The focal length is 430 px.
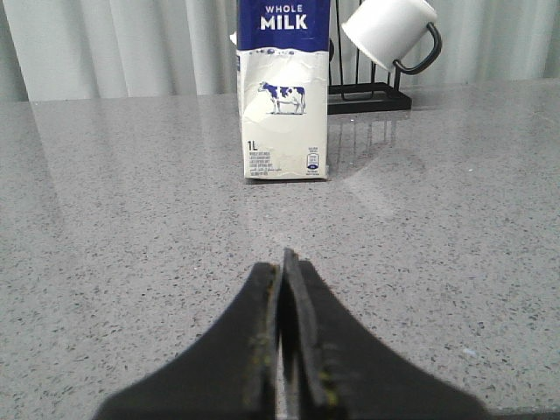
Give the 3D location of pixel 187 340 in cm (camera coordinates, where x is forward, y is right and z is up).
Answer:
(21.2, -4.6, -7.4)

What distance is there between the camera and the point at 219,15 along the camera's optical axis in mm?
697

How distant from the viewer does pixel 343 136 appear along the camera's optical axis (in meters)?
0.501

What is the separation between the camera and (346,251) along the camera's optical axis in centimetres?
27.9

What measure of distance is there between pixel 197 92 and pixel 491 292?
615 millimetres

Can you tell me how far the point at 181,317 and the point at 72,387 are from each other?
0.058m

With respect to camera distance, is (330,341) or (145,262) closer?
(330,341)

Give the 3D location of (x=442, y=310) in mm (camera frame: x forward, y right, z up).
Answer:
(225, 84, -62)

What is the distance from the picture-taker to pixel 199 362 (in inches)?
2.68

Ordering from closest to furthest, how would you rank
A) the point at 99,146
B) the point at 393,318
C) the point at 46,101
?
1. the point at 393,318
2. the point at 99,146
3. the point at 46,101

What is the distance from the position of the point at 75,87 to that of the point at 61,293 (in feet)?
1.917

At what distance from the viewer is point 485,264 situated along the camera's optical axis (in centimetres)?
25.9

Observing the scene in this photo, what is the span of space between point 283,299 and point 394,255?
0.178 meters

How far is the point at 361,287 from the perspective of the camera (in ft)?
0.802

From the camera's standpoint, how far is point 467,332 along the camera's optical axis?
0.210 meters

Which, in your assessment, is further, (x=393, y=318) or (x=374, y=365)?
(x=393, y=318)

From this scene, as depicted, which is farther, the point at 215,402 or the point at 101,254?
the point at 101,254

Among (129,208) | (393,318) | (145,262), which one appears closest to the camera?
(393,318)

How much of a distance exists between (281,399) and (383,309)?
79 millimetres

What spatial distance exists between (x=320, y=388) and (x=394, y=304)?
179 millimetres

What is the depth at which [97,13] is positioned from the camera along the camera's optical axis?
696 millimetres

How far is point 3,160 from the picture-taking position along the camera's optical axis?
0.471 metres

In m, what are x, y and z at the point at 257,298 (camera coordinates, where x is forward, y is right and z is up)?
(0.095, -0.005, -0.024)
